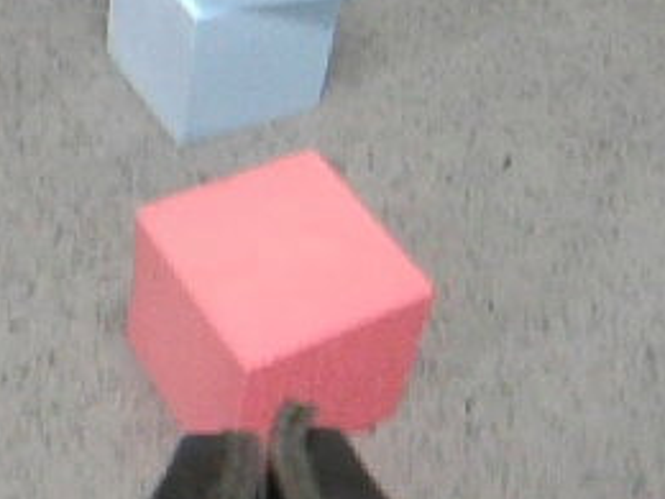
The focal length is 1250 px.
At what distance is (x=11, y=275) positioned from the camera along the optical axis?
396 mm

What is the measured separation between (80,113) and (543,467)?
20.5 cm

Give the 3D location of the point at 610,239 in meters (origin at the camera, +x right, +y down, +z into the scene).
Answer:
(0.098, -0.004, 0.452)

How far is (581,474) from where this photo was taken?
1.249 feet

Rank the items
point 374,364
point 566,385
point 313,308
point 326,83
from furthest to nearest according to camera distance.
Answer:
point 326,83
point 566,385
point 374,364
point 313,308

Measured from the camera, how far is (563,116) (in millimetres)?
495

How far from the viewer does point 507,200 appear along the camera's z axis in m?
0.46

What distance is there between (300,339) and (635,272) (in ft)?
0.55

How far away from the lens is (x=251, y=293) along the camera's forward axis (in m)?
0.33

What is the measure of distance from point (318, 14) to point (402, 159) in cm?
6.3

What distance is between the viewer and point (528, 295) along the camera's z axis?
42.7cm

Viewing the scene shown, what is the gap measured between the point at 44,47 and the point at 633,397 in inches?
9.83

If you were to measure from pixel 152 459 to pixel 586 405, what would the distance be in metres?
0.14

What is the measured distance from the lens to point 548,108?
0.50 metres

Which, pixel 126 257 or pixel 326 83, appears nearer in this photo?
pixel 126 257

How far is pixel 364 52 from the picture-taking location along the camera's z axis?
504mm

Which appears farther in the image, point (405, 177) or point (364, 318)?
point (405, 177)

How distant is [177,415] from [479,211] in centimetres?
14.4

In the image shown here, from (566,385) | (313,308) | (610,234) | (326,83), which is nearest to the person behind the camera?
(313,308)

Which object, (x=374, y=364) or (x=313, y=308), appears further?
(x=374, y=364)

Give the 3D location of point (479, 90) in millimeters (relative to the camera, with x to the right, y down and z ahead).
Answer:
(58, -63, 499)

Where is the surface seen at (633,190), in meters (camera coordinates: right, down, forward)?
(0.111, -0.022, 0.471)

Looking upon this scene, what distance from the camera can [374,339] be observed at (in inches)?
13.30
